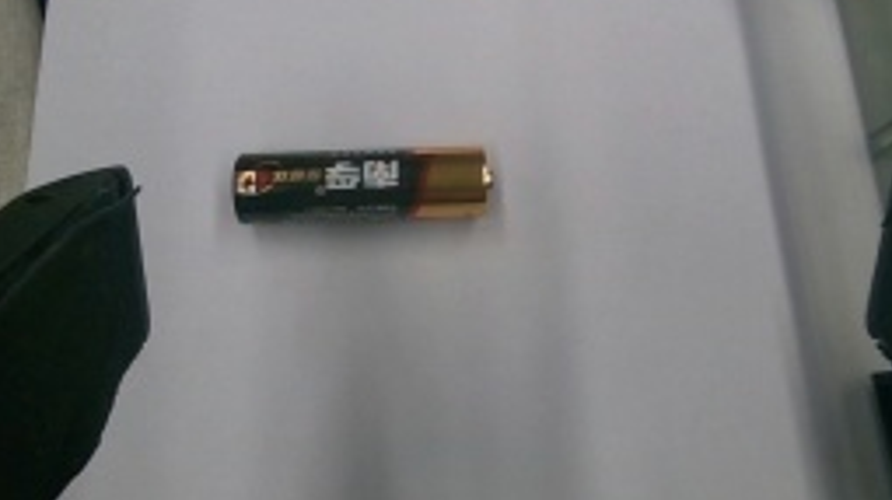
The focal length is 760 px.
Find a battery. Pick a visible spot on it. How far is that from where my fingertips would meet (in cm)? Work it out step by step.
Where the fingertips would meet: at (499, 188), depth ≈ 11.2 cm
Battery: at (355, 187), depth ≈ 14.5 cm
Forward = object depth - fingertip depth = 14.5 - 11.2 = 3.3 cm
Right of the fingertips ≈ -2.5 cm
Down from the fingertips ≈ 0.2 cm
Total distance = √(forward² + right² + down²) = √(3.3² + (-2.5)² + 0.2²) = 4.1 cm
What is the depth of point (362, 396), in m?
0.15
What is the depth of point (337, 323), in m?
0.15
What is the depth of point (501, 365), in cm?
14.9
